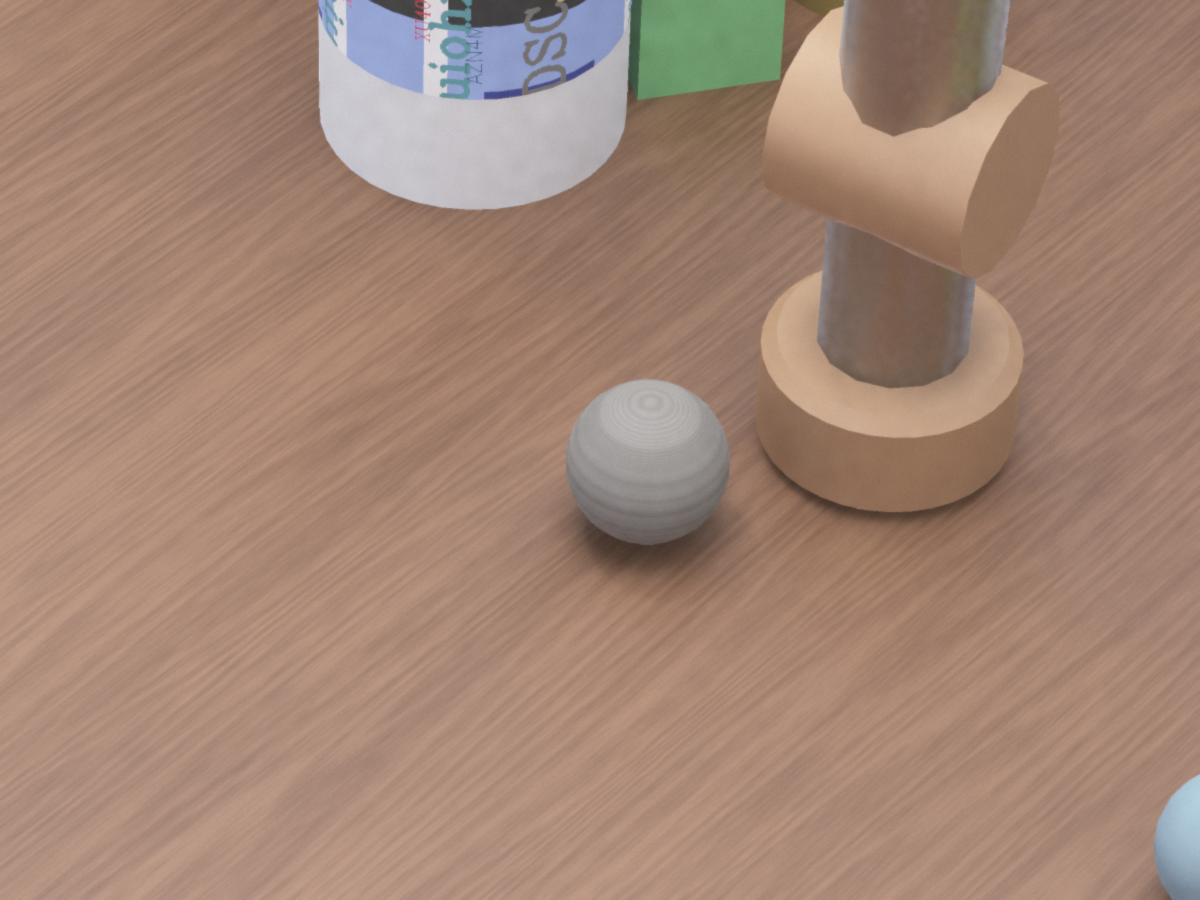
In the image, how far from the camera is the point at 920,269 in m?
1.285

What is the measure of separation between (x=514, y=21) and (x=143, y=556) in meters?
0.182

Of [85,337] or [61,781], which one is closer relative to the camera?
[61,781]

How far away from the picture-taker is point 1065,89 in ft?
4.785

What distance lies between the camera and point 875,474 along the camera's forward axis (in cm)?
131.5

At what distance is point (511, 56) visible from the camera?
54.18 inches

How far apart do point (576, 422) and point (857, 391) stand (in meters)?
0.074

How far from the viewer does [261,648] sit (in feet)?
4.223

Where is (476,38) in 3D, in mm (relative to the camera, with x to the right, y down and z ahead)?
(-34, -112, 1370)

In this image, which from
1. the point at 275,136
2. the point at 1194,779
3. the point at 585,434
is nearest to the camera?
the point at 1194,779

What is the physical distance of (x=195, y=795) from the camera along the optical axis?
125.0cm

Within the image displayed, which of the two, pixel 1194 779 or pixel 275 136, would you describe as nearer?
pixel 1194 779

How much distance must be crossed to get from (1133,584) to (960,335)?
7.9 cm

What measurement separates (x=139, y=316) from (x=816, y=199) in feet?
0.684

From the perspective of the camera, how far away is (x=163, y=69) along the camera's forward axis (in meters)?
1.453

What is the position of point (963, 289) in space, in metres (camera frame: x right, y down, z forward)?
(0.094, -0.041, 1.299)

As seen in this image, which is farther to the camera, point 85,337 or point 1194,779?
point 85,337

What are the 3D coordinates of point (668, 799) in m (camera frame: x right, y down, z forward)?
(0.017, 0.087, 1.254)

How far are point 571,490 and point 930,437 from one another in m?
0.094

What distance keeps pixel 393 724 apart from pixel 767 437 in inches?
5.42

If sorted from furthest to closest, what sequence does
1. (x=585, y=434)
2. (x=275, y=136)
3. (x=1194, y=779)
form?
(x=275, y=136), (x=585, y=434), (x=1194, y=779)

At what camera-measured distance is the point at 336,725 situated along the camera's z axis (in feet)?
4.162

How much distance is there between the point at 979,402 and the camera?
1.312 metres
